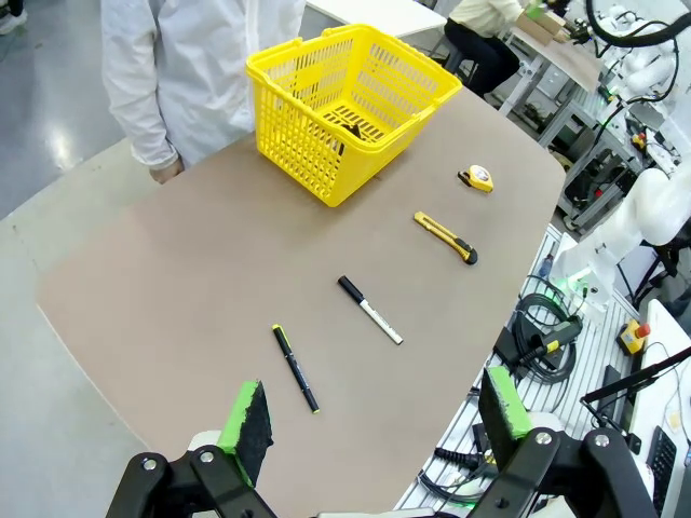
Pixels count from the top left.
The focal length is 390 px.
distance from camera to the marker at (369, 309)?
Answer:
The z-distance from the camera to the marker at (369, 309) is 598 mm.
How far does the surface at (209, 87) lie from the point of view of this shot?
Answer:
The surface at (209, 87) has a depth from the camera of 647 mm.
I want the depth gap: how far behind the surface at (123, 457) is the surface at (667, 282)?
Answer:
In this image, the surface at (667, 282) is behind the surface at (123, 457) by roughly 1254 mm.
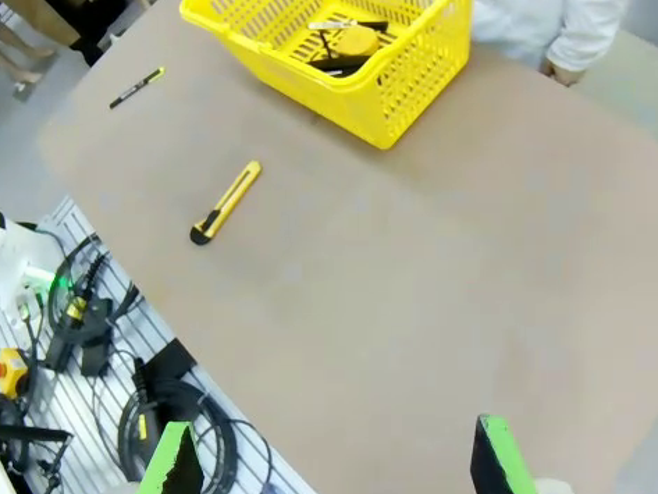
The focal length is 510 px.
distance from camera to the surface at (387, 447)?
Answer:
The z-distance from the camera to the surface at (387, 447) is 560 mm.
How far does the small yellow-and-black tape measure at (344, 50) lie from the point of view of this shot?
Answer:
The small yellow-and-black tape measure at (344, 50) has a depth from the camera of 716 mm.
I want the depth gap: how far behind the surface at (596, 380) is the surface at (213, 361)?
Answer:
In this image, the surface at (213, 361) is behind the surface at (596, 380) by roughly 241 mm.
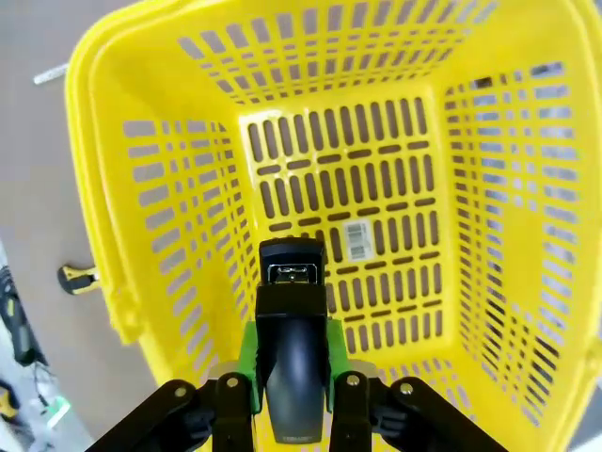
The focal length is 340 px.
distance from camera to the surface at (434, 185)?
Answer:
The z-distance from the camera to the surface at (434, 185) is 259 mm.
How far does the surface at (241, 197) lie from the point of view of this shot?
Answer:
The surface at (241, 197) has a depth from the camera of 260 mm.
